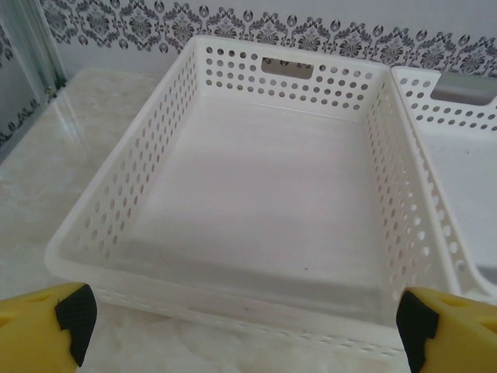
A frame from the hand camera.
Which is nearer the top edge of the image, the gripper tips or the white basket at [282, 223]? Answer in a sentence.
The white basket at [282, 223] is closer to the top edge than the gripper tips.
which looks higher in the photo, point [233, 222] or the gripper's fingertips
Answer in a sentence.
In the photo, point [233, 222] appears higher than the gripper's fingertips.
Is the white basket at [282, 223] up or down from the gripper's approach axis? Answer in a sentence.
In gripper coordinates, the vertical direction toward the white basket at [282, 223] is down.
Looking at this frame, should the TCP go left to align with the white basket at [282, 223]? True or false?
False
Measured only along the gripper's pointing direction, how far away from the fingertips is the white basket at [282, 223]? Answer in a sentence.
Measured along the approach axis, the fingertips are short of the white basket at [282, 223] by 19.0 cm.
